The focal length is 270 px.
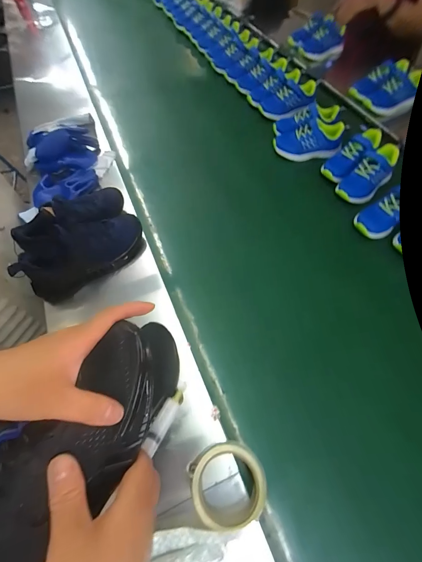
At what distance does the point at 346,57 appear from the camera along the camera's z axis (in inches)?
42.71

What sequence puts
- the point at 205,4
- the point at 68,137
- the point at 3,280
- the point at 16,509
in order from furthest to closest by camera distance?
1. the point at 205,4
2. the point at 68,137
3. the point at 3,280
4. the point at 16,509

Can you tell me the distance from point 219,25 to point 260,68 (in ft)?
1.18

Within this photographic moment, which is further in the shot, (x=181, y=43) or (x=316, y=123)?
(x=181, y=43)

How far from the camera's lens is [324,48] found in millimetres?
1003

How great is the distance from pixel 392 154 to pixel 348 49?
27.37 inches

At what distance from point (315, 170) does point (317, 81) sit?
0.34 m

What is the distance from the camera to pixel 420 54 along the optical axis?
41.89 inches

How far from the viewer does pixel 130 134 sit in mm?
951

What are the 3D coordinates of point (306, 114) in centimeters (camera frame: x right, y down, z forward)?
(27.0, -47.1, 76.3)

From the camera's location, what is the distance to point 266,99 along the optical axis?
0.88 m

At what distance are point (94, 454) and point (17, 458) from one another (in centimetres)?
5.1

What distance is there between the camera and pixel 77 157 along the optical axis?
72.5 centimetres

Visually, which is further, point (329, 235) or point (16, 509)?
point (329, 235)

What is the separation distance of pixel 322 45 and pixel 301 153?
1.925ft

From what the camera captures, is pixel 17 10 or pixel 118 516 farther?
pixel 17 10

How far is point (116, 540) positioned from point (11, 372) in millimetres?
132

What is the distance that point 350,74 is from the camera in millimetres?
1159

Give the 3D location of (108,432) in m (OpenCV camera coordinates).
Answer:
(-0.082, 0.122, 0.216)

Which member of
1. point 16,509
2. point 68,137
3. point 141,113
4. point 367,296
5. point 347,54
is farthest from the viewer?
point 347,54

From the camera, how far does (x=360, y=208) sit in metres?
0.68

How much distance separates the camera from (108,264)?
570 mm

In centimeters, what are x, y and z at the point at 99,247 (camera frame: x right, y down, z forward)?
(-22.5, -6.8, 54.2)
